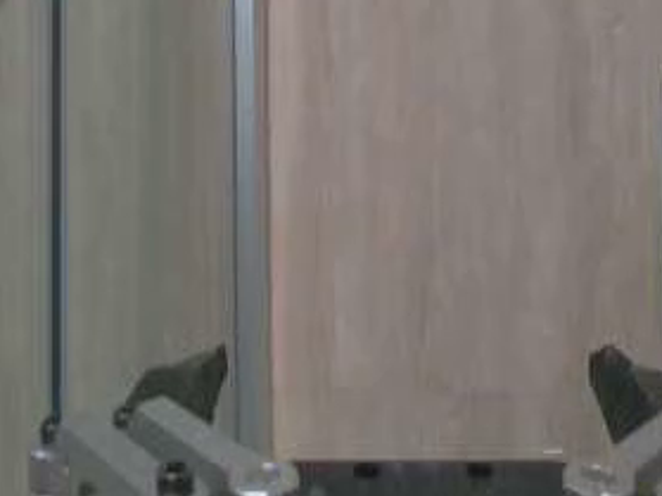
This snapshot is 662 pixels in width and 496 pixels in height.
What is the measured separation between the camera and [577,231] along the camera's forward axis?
0.861 metres

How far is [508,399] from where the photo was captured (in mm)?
884

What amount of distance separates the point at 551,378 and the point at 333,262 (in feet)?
0.893

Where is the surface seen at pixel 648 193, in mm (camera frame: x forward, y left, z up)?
(835, -353, 46)

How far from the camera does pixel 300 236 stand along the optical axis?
946mm

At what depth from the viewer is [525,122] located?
0.875 metres

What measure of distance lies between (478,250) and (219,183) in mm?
314

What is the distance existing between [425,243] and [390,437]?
0.174m

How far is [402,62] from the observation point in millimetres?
913

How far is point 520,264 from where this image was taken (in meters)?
0.879

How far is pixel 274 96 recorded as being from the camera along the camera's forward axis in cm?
95.5

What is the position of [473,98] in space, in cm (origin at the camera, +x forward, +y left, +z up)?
(89.1, -16.7, 13.3)

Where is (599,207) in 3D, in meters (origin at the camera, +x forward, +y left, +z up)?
(0.853, -0.302, 0.035)

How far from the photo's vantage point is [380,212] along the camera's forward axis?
3.024 ft

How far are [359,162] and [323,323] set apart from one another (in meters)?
0.151

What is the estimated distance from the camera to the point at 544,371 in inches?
34.37
